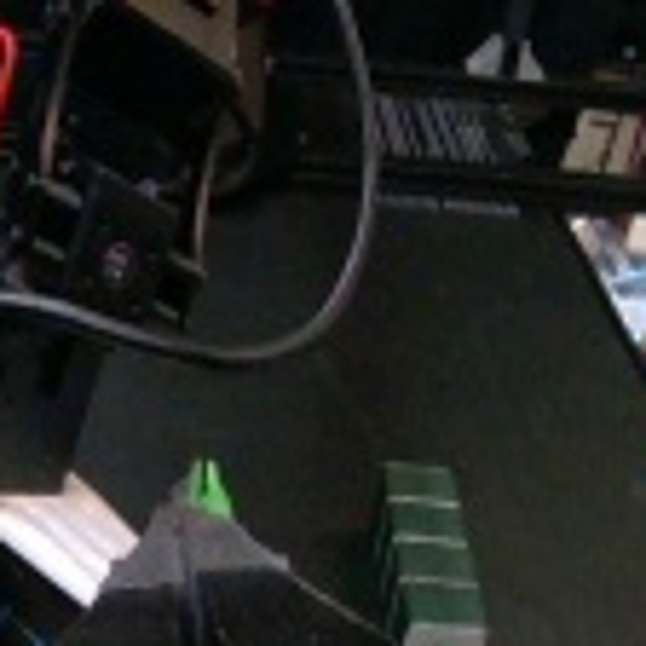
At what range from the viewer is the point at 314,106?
88.8 cm

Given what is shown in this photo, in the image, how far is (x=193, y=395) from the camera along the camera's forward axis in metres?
0.57

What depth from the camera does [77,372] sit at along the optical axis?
0.25m

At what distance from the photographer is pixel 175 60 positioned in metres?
0.25

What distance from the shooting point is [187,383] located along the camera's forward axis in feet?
1.91

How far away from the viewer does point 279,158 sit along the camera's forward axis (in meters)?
0.79

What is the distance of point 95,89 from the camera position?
253mm

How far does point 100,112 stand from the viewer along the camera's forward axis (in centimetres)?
25.4

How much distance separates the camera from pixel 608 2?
38.96 inches

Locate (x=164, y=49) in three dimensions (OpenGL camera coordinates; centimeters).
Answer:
(-4.4, 5.6, -25.0)
